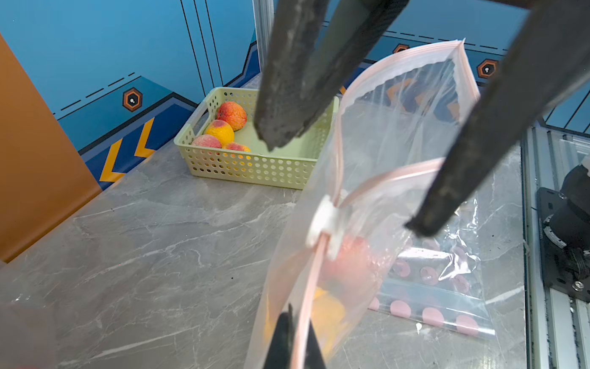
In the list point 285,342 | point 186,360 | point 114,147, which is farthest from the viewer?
point 114,147

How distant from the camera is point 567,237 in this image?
43.4 cm

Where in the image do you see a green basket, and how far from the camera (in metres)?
[250, 167], 0.526 metres

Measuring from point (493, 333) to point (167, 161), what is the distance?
62.7 cm

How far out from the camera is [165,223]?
50.7 cm

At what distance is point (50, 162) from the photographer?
0.491 m

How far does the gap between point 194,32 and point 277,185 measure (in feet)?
1.343

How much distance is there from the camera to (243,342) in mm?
381

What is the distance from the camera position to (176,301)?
0.417 metres

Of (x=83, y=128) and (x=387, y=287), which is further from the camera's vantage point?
(x=83, y=128)

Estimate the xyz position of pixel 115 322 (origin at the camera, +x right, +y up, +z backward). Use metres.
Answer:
(-0.244, -0.174, -0.401)

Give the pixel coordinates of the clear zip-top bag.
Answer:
[382, 162]

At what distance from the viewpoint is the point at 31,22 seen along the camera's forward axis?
404 millimetres

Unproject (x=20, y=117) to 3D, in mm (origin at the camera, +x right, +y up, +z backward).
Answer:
(-420, 97, -432)

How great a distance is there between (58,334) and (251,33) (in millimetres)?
775

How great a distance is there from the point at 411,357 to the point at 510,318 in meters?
0.150

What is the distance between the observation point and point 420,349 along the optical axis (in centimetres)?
37.2

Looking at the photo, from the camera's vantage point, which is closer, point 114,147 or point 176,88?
point 114,147

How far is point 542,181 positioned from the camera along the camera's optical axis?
0.547m

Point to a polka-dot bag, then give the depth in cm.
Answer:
(435,298), 41.1 cm
